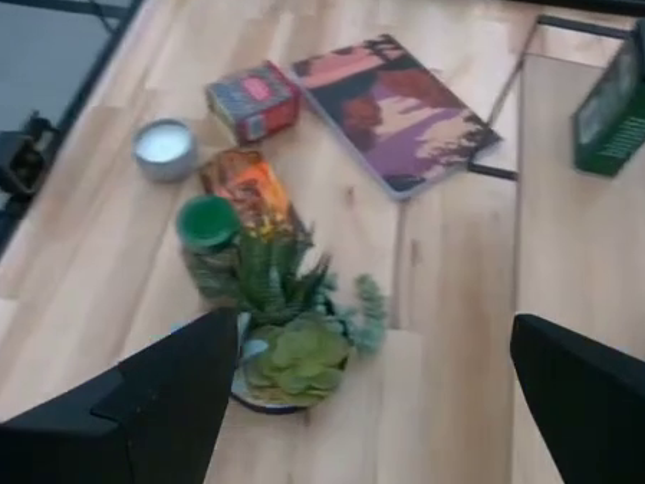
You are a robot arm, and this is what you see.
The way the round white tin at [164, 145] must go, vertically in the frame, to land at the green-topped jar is down.
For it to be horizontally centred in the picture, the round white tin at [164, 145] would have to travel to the right.
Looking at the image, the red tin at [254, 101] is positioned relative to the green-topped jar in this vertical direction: up.
